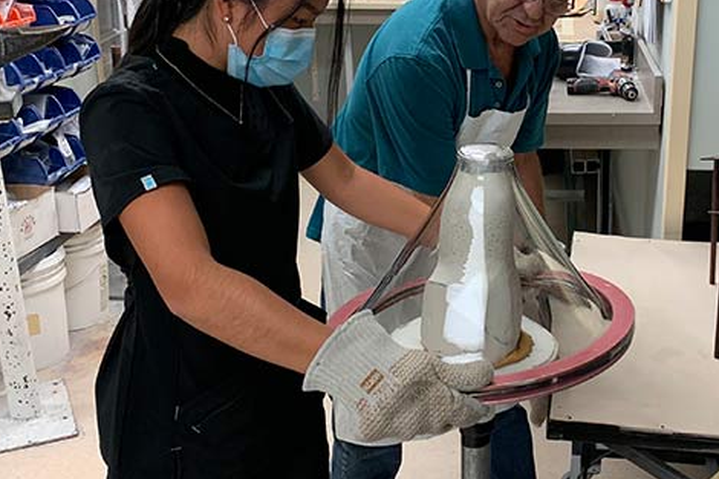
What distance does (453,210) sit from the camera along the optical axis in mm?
1145

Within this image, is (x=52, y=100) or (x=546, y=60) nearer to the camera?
(x=546, y=60)

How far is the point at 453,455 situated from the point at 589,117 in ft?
3.08

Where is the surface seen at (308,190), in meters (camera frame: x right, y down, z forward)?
(-0.24, -0.23, 4.66)

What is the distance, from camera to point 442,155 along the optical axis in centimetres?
165

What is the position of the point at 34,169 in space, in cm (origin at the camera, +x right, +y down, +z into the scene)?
(-94, -21, 292)

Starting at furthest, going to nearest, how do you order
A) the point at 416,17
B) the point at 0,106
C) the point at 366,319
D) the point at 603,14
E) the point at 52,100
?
the point at 603,14
the point at 52,100
the point at 0,106
the point at 416,17
the point at 366,319

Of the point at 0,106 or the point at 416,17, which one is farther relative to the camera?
the point at 0,106

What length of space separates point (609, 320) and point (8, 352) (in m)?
1.95

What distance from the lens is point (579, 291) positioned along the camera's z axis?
1.27 meters

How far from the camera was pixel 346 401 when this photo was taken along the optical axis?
1.03 metres

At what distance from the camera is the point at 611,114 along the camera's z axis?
90.3 inches

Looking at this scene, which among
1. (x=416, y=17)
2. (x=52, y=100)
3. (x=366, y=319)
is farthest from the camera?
(x=52, y=100)

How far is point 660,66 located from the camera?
2.28 metres

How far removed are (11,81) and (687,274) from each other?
1.76m

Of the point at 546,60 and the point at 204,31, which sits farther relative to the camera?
the point at 546,60

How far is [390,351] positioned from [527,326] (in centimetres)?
23

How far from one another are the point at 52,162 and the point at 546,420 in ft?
6.51

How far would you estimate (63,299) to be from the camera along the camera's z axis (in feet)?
10.2

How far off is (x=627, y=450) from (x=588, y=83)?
1.11 meters

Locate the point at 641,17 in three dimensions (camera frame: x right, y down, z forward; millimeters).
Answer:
(816, -641, 2729)

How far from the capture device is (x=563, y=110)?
242 cm

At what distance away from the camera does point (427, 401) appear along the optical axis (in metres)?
1.01
